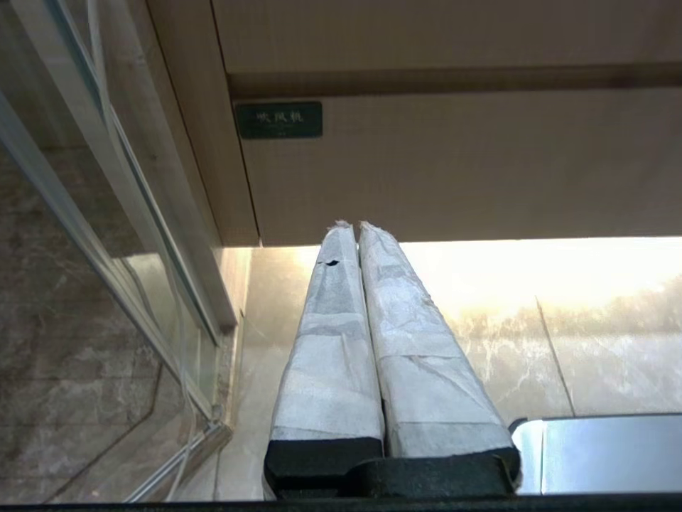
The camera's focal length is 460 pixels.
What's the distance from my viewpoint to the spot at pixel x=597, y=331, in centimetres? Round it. 88
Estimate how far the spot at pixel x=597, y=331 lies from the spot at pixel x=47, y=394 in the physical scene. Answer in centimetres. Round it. 98
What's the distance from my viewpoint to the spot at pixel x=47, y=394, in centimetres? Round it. 73
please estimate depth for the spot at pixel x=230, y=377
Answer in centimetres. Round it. 76
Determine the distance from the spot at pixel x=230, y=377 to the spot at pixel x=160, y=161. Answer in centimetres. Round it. 41
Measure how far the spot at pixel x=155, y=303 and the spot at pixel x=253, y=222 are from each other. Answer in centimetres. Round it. 22
